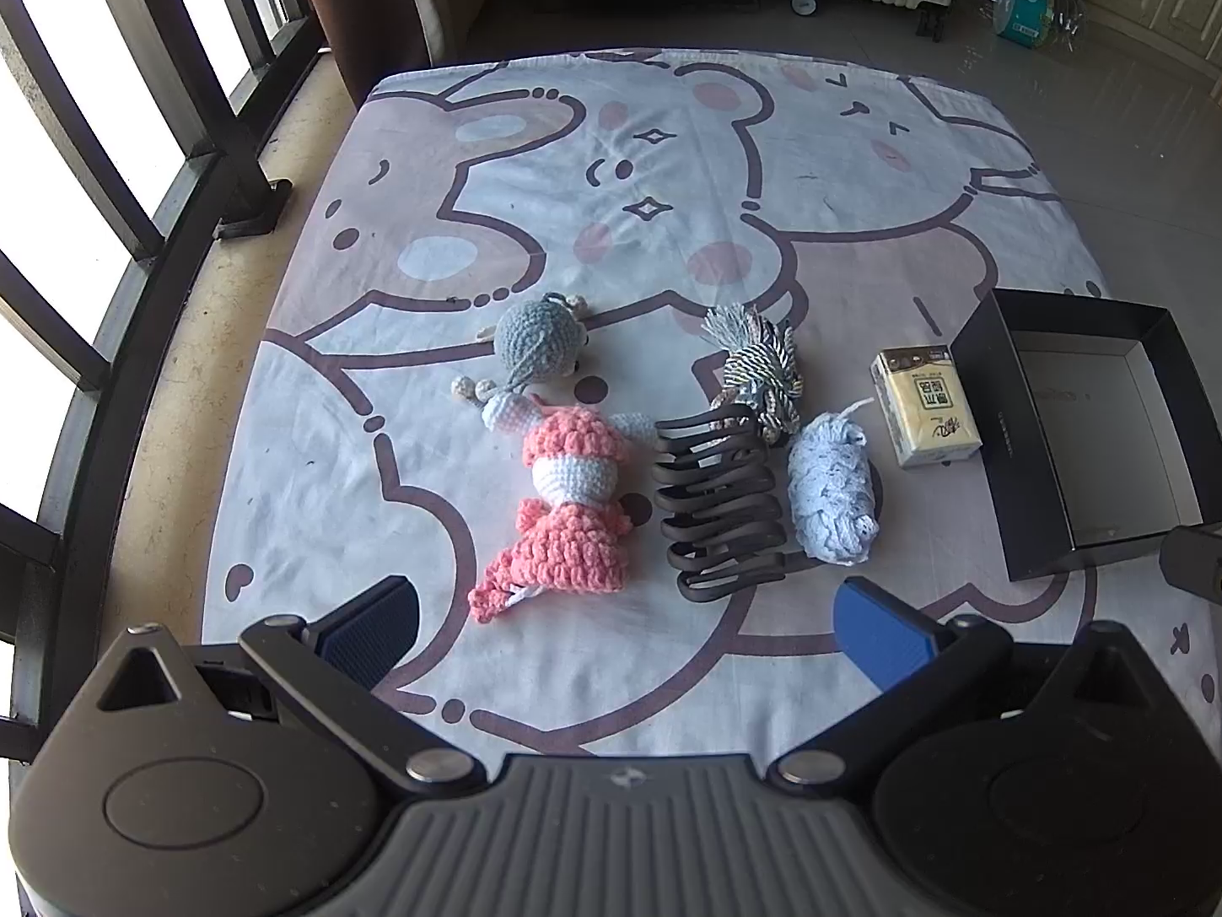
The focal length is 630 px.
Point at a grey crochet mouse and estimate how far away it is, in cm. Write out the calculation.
Location: (541, 336)
Endpoints: (506, 312), (531, 381)
Apparent size = √((531 − 506)² + (381 − 312)²) = 73 px
Actual size ≈ 4.5 cm
Distance from the camera = focal length × actual size ÷ apparent size = 630 × 4.5 ÷ 73 = 38.8 cm
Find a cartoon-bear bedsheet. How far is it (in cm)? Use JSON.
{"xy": [658, 184], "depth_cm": 48.9}
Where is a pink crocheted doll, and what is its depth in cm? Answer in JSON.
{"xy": [573, 526], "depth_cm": 32.1}
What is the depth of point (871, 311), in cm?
43.0
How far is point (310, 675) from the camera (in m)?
0.074
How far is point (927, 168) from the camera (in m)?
0.513
